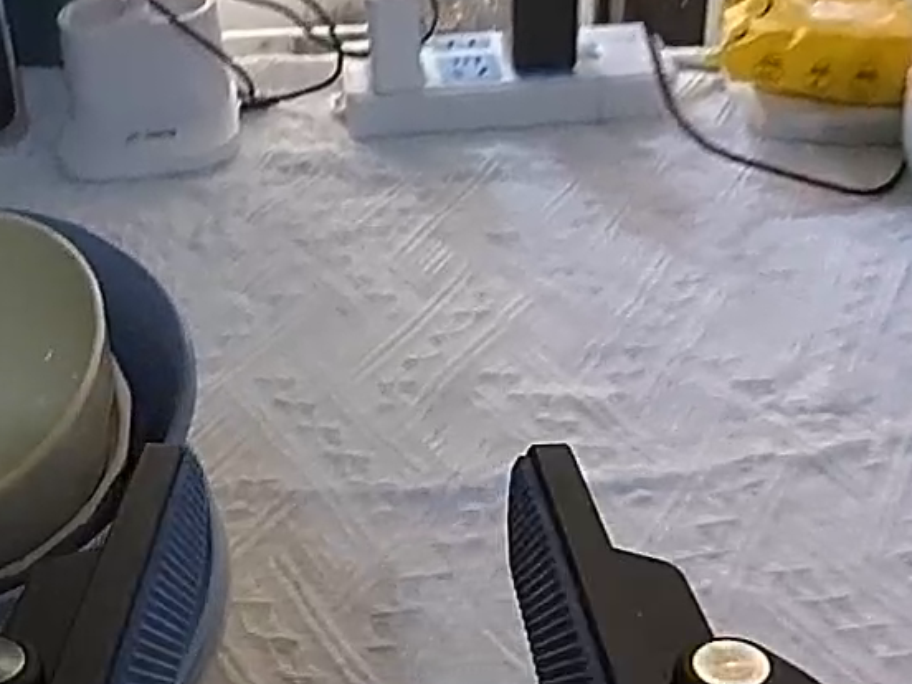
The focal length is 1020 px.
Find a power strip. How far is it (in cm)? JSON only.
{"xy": [465, 96], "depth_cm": 55.0}
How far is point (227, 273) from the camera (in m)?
0.463
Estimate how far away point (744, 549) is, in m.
0.314
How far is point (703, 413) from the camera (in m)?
0.369
